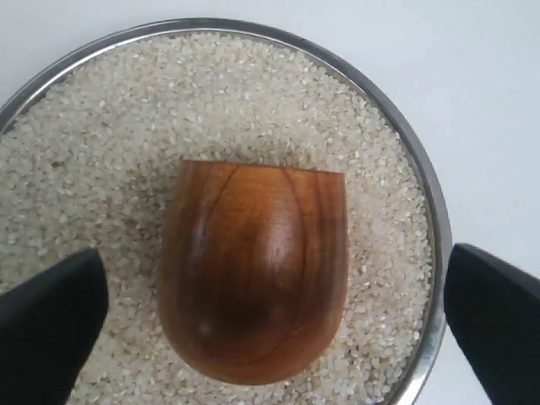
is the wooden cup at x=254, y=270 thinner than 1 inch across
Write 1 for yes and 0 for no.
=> 0
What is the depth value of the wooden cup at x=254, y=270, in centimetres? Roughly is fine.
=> 13 centimetres
